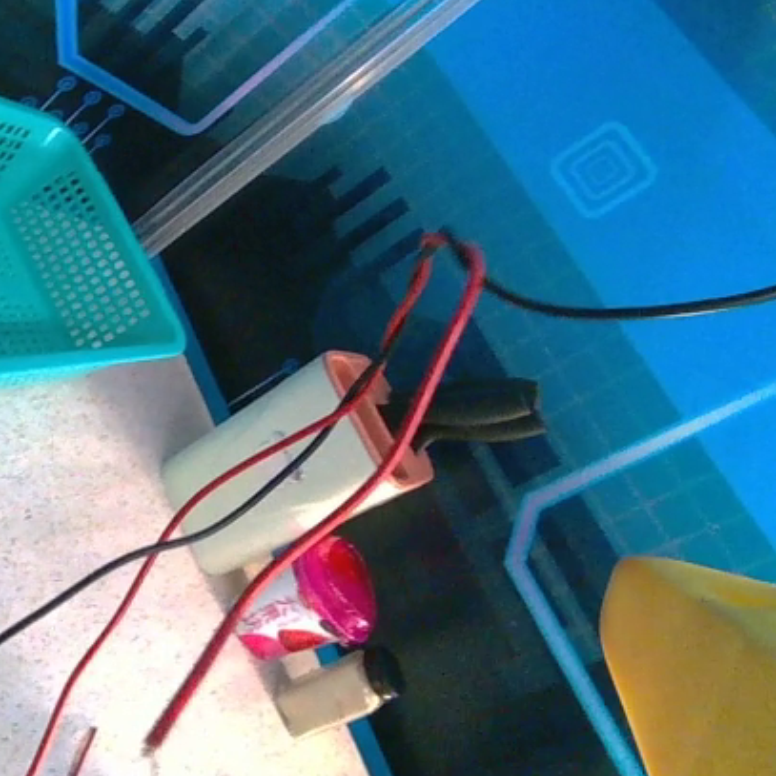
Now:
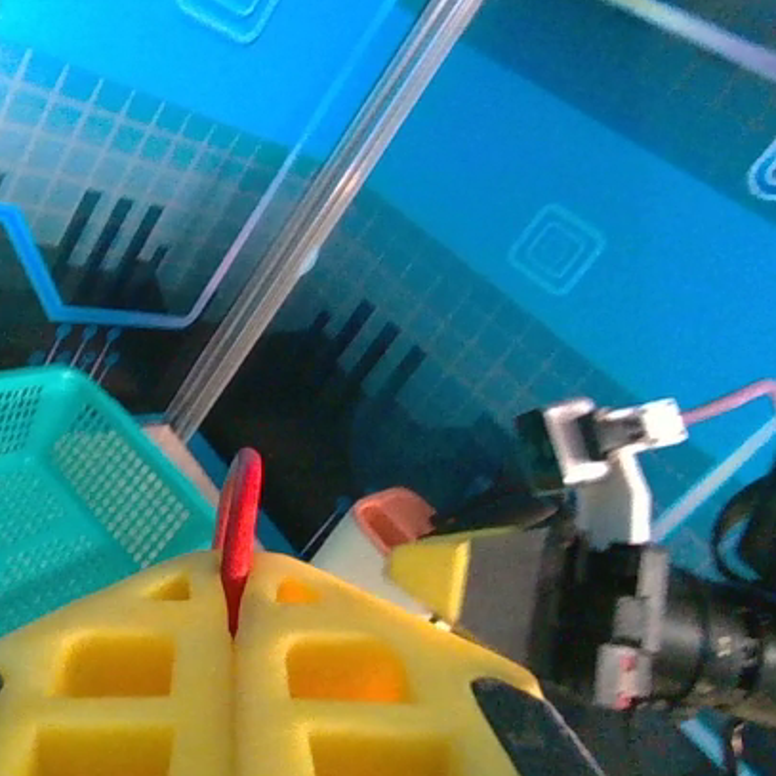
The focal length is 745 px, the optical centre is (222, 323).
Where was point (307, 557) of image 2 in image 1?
[232, 410]
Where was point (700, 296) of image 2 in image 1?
[730, 257]
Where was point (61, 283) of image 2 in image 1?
[85, 24]
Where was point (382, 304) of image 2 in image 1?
[399, 177]
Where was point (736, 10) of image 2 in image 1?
out of view
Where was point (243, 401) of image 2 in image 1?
[217, 236]
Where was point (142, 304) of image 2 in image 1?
[156, 89]
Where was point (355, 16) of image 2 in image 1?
out of view
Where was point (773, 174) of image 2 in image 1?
out of view
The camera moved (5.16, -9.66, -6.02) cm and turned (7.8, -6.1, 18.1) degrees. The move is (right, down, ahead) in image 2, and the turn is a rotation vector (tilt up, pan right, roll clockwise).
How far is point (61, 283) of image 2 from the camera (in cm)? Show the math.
Match in image 1: (85, 24)
Lens distortion: small
With the camera's turn undone = (85, 24) rotated by (-7.8, 6.1, -18.1) degrees = (103, 180)
Disparity in y = 180 − 283 = -103 px
Pixels from centre = 180 − 323 = -143 px
Depth = (focal length × move down − pixels from centre × move ahead) ÷ disparity = (745 × (-9.66) − (-143) × (-6.02)) ÷ (-103) = (-7196.7 − 860.86) ÷ (-103) = -8057.56 ÷ (-103) = 78.2 cm
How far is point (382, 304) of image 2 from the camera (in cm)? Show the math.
Match in image 1: (399, 177)
Lens distortion: small
With the camera's turn undone = (399, 177) rotated by (-7.8, 6.1, -18.1) degrees = (440, 216)
Disparity in y = 216 − 304 = -88 px
Pixels from centre = 216 − 323 = -107 px
Depth = (focal length × move down − pixels from centre × move ahead) ÷ disparity = (745 × (-9.66) − (-107) × (-6.02)) ÷ (-88) = (-7196.7 − 644.14) ÷ (-88) = -7840.84 ÷ (-88) = 89.1 cm
